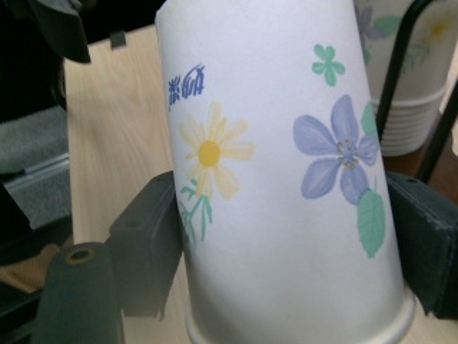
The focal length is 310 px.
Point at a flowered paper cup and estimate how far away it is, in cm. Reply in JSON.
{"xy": [295, 275], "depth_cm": 5.5}
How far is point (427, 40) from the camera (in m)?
0.158
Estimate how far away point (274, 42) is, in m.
0.056
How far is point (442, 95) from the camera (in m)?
0.187
